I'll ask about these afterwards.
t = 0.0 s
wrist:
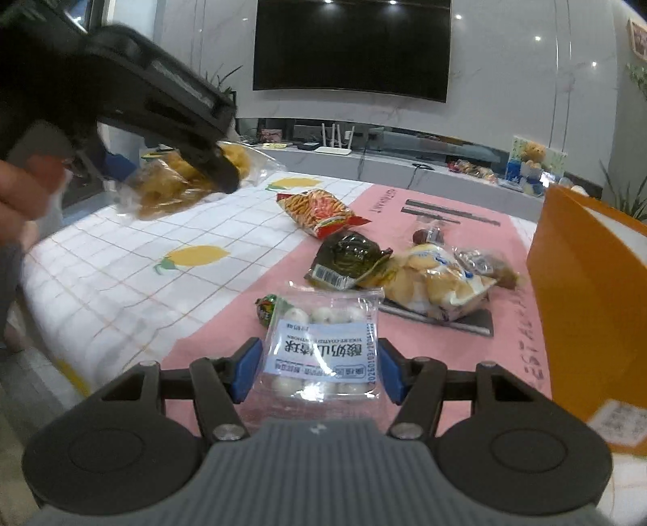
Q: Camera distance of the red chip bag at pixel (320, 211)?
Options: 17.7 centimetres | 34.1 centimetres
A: 34.1 centimetres
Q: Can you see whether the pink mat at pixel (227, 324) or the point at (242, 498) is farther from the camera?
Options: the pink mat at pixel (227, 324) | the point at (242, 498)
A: the pink mat at pixel (227, 324)
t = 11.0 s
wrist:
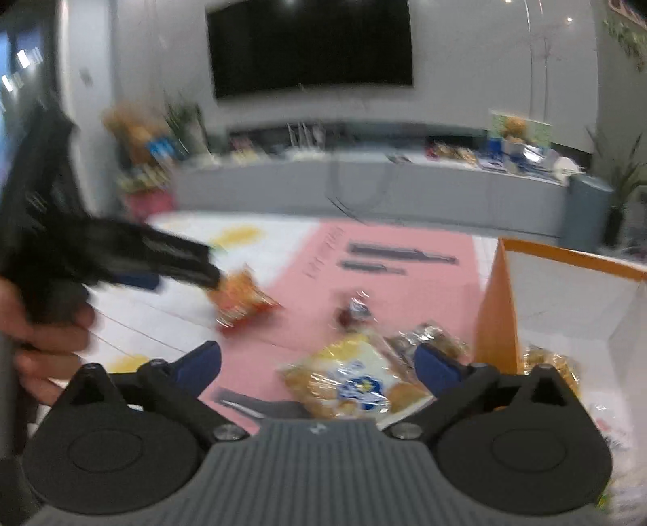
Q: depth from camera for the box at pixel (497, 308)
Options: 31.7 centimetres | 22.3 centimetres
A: 22.3 centimetres
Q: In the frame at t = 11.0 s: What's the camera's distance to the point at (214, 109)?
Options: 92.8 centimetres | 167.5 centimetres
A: 167.5 centimetres
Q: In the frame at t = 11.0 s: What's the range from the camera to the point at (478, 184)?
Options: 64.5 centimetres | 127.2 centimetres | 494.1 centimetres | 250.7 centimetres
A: 127.2 centimetres
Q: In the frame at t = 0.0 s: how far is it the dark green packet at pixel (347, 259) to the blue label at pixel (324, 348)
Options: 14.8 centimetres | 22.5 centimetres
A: 14.8 centimetres
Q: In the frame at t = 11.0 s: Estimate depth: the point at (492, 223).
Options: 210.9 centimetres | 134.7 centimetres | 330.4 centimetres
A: 134.7 centimetres
